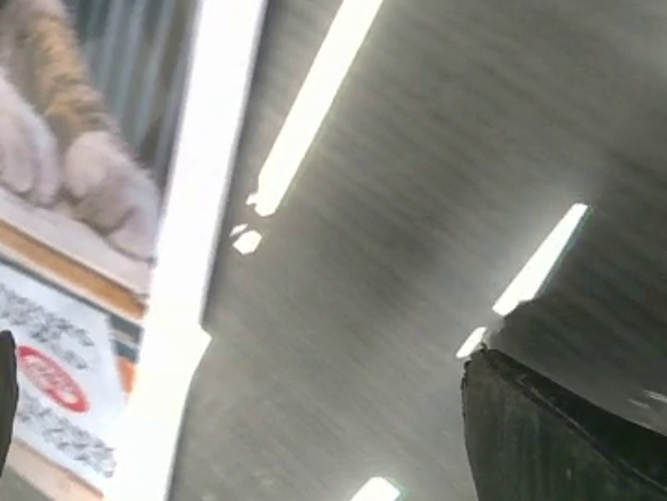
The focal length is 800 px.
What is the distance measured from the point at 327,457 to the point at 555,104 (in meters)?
0.094

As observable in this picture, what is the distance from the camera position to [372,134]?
159 millimetres

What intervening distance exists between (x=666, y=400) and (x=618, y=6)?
6.6 cm

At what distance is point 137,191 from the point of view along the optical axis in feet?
0.634

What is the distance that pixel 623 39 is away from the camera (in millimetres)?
133

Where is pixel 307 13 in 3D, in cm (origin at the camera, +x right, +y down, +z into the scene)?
(-0.6, -4.7, 16.0)

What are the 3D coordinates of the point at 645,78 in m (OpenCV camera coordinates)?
(0.049, -0.027, 0.133)

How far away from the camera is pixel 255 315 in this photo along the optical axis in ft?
0.609

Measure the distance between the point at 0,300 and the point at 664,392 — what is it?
0.181 meters

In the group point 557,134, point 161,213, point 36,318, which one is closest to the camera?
point 557,134

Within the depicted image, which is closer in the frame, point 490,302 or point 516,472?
point 516,472

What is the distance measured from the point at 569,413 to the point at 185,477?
0.131 metres

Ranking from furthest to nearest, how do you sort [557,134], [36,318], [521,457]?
[36,318] > [557,134] > [521,457]

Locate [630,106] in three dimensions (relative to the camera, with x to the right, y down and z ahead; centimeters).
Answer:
(4.7, -2.3, 13.5)

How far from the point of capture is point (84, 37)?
18.9 centimetres

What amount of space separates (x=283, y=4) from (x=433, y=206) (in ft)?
0.166

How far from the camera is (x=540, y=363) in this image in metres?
0.154

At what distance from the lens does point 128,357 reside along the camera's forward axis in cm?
21.0

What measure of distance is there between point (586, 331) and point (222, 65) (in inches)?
3.58

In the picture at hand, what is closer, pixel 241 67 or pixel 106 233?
pixel 241 67

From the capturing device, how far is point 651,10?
130 millimetres

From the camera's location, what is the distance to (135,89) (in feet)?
0.606

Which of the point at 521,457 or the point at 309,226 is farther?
the point at 309,226
